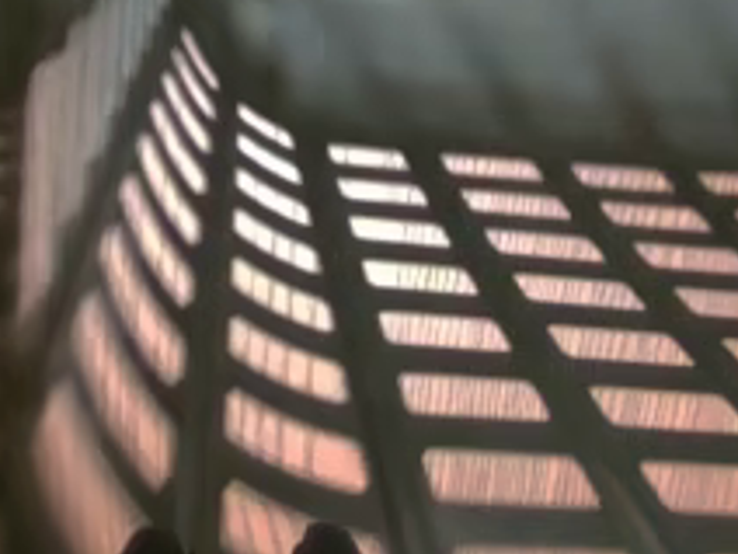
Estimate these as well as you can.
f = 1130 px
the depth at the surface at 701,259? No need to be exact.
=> ~291mm
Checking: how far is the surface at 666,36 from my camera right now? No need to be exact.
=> ~329mm
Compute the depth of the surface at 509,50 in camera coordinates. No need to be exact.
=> ~320mm
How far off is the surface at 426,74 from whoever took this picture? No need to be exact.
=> ~318mm
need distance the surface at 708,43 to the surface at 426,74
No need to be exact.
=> ~82mm
